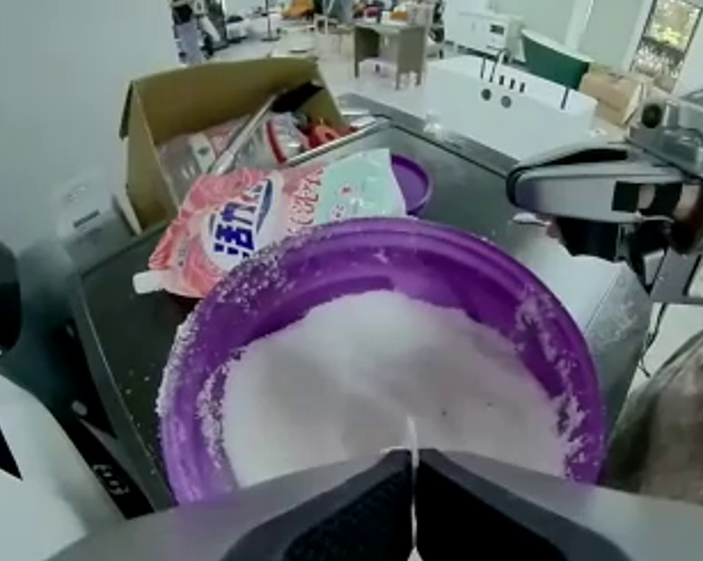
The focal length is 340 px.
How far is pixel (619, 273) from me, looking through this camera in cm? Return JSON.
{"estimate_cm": 35.5}

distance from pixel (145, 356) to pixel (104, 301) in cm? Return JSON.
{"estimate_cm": 10.7}

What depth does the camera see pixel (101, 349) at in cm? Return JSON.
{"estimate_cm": 31.8}

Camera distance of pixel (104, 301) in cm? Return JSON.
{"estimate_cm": 35.9}

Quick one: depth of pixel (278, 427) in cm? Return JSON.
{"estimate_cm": 16.6}

